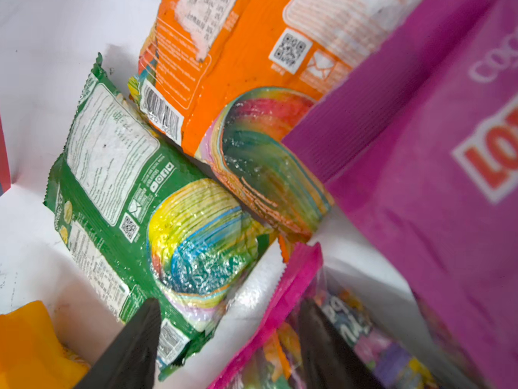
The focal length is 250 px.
The magenta packet @ (449, 147) is the destination. Which way should the green packet @ (162, 237) be pushed: left or right?
Right.
hey, quick one: if someone slid the green packet @ (162, 237) over to the magenta packet @ (449, 147), would it be getting closer to the camera or farther from it?
Closer.
Which way does the magenta packet @ (449, 147) have to go in the picture to reach the green packet @ (162, 237)? Up or down?
Down.
